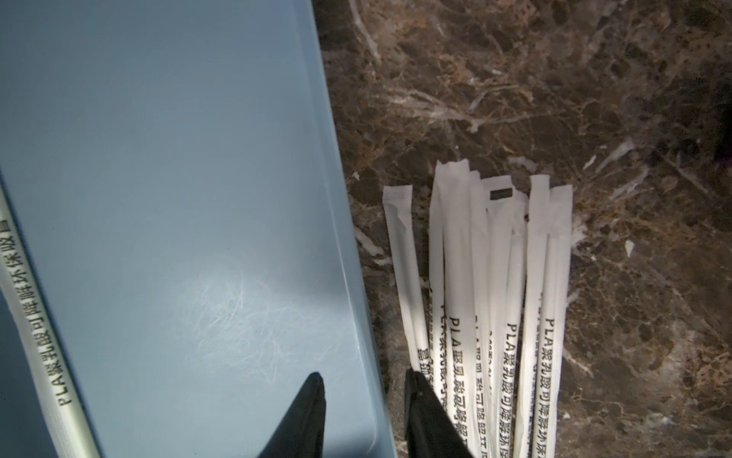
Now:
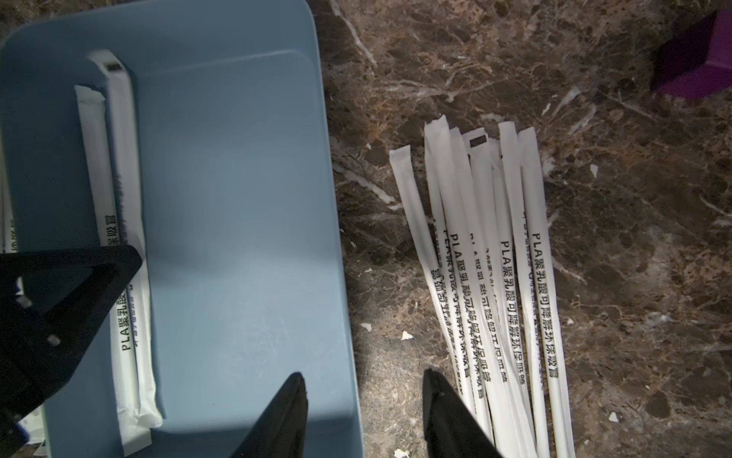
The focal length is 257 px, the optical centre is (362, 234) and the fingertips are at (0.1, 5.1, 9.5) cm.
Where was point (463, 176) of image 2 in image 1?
[476, 239]
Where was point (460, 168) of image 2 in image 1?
[474, 228]
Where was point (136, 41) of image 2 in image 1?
out of view
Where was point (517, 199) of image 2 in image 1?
[537, 275]
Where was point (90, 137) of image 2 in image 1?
out of view
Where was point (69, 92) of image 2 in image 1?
out of view
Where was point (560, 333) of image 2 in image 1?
[555, 431]
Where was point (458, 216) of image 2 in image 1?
[462, 290]
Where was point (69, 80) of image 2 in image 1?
out of view
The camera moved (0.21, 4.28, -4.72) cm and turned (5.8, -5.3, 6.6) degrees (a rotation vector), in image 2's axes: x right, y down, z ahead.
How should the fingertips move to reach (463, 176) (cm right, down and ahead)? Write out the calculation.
Match in image 1: (476, 239)
Lens distortion: small
Without the rotation = (476, 239) rotated by (-5.8, 5.3, -6.6) degrees = (508, 251)
Shift in y = 251 − 176 = 75 px
Pixels from centre = 251 − 234 = 17 px
Depth = (focal length × move down − pixels from centre × move ahead) ÷ shift = (257 × 4.28 − 17 × (-4.72)) ÷ 75 = (1099.96 − (-80.24)) ÷ 75 = 1180.2 ÷ 75 = 15.7 cm
Right of the camera ≈ 6.2 cm
Down from the camera ≈ -3.3 cm
Offset = (right, down, depth) − fingertips = (6.2, -3.3, 15.7) − (0.1, 5.1, 9.5) = (6.1, -8.4, 6.2) cm
If I closed now, would that point be between the fingertips? no
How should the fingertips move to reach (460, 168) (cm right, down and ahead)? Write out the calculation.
Match in image 1: (474, 228)
Lens distortion: small
Without the rotation = (474, 228) rotated by (-5.8, 5.3, -6.6) degrees = (504, 239)
Shift in y = 239 − 168 = 71 px
Pixels from centre = 239 − 234 = 5 px
Depth = (focal length × move down − pixels from centre × move ahead) ÷ shift = (257 × 4.28 − 5 × (-4.72)) ÷ 71 = (1099.96 − (-23.6)) ÷ 71 = 1123.56 ÷ 71 = 15.8 cm
Right of the camera ≈ 6.0 cm
Down from the camera ≈ -3.8 cm
Offset = (right, down, depth) − fingertips = (6.0, -3.8, 15.8) − (0.1, 5.1, 9.5) = (5.9, -8.9, 6.3) cm
If I closed now, would that point be between the fingertips? no
